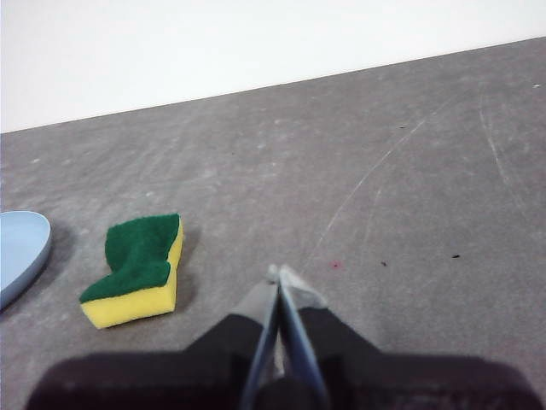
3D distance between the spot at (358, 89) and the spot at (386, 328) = 48.5 centimetres
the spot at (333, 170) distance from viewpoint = 43.7 centimetres
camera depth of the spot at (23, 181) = 59.7 centimetres
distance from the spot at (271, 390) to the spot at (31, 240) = 42.0 centimetres
